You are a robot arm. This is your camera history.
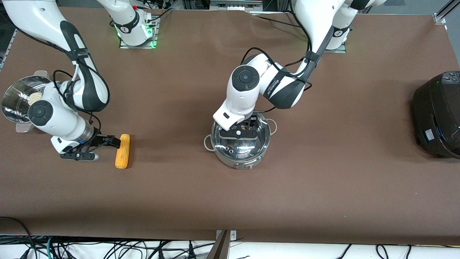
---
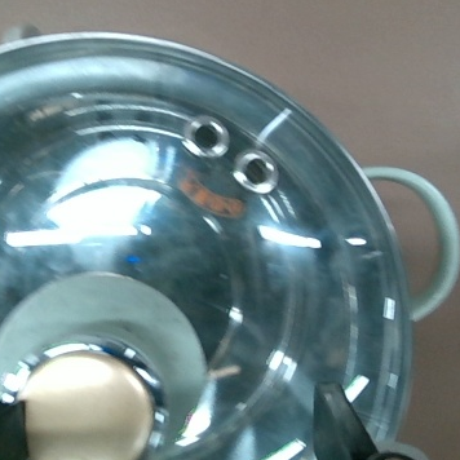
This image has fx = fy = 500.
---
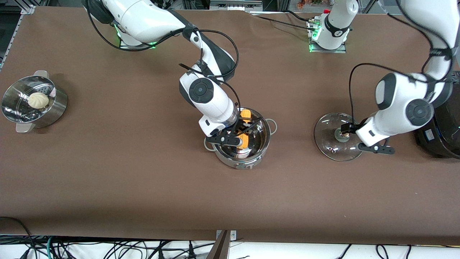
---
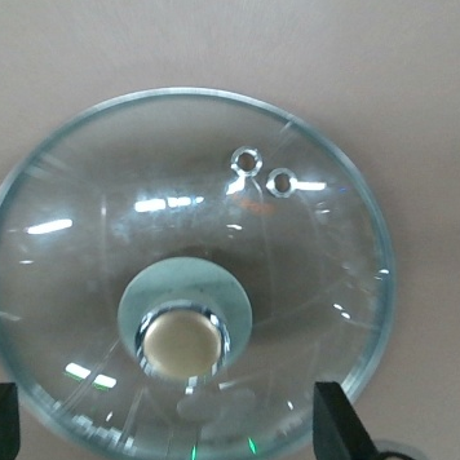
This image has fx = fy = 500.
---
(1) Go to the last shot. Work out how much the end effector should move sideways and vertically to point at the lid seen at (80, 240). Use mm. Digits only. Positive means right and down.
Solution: [-57, -32]
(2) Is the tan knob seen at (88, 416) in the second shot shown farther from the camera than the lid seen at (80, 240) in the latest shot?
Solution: No
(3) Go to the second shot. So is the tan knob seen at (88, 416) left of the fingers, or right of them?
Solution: left
